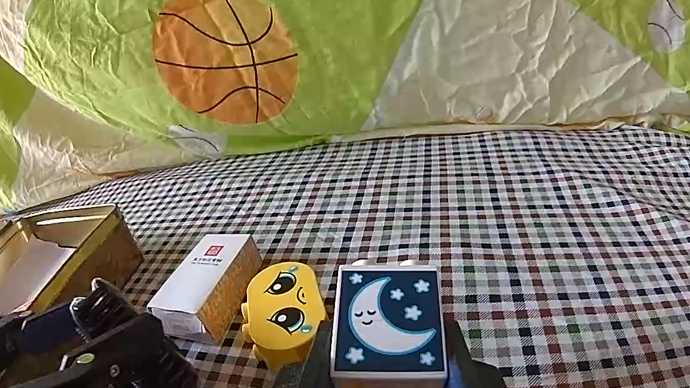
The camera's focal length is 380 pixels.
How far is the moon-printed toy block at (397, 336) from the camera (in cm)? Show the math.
Physical size ≈ 3.0 cm
Opposite edges: (332, 336), (443, 336)
Size in the image = 443 - 332 = 111 px
Distance = focal length · physical size / size in the image = 380 · 3.0 / 111 = 10.3 cm
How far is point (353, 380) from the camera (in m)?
0.095
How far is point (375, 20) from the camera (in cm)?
31.4
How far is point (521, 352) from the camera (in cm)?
17.5
